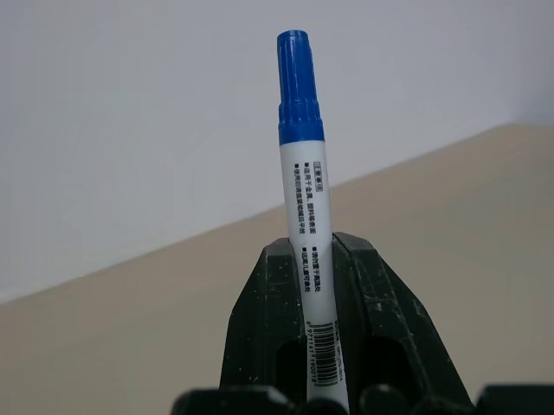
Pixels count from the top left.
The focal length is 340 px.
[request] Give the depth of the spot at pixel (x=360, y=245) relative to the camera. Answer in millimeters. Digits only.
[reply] 83
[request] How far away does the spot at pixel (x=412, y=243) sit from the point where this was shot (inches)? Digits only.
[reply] 16.2
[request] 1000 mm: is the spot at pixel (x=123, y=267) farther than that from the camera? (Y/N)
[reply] N.
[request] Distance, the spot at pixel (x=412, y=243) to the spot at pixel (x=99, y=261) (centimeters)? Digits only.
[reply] 45.6
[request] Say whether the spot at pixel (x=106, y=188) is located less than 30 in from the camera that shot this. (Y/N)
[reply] Y.
